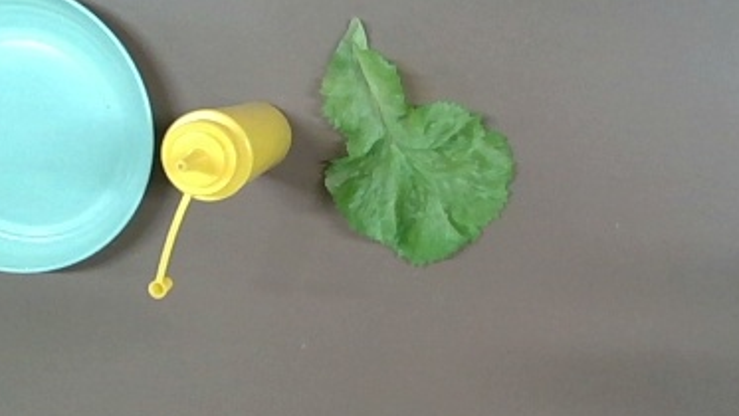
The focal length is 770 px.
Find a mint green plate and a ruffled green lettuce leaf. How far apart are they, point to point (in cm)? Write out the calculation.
Mint green plate: at (8, 123), depth: about 53.1 cm
Ruffled green lettuce leaf: at (417, 165), depth: about 52.8 cm
Gap across the image: about 28.6 cm
Depth gap = 53.1 - 52.8 = 0.3 cm
Straight-line distance = sqrt(gap across the image^2 + depth gap^2) = sqrt(28.6^2 + 0.3^2) = 28.6 cm
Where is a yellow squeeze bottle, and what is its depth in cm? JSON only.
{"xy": [230, 149], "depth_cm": 39.0}
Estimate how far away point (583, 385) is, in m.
0.567
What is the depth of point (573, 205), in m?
0.540
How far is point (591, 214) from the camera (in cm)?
54.1
